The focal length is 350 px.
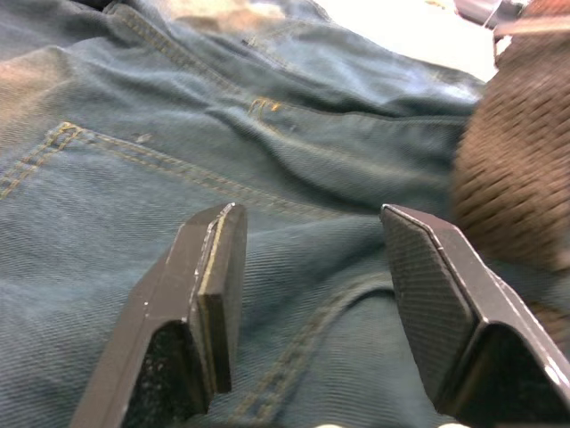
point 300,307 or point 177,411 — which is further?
point 300,307

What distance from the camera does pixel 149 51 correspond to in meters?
0.24

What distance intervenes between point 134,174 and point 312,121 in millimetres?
114

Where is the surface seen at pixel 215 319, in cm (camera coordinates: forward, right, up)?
(6.1, -1.2, -1.9)

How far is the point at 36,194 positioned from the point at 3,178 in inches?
0.67

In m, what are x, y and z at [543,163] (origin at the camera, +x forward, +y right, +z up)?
(0.137, 0.104, 0.019)

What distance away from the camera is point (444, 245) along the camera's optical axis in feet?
0.23

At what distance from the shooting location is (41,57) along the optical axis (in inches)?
8.06

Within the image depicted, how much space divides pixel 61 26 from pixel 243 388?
259 mm

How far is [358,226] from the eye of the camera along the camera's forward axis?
0.16 m

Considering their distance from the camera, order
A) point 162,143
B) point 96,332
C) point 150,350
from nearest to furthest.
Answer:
point 150,350 → point 96,332 → point 162,143

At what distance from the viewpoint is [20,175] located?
14.6 cm

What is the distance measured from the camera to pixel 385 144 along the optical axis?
21.6cm

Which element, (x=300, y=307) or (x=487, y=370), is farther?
(x=300, y=307)

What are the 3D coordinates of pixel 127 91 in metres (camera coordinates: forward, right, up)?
(0.202, -0.091, 0.070)

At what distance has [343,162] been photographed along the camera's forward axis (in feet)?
0.64

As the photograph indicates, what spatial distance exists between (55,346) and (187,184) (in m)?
0.09

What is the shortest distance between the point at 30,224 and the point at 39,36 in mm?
160

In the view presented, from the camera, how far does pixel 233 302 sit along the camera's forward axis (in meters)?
0.07

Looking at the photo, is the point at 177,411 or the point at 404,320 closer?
the point at 177,411

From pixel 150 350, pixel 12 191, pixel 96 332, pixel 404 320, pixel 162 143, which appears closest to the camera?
pixel 150 350

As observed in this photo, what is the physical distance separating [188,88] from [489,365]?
8.41 inches

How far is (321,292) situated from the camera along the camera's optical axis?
0.451ft
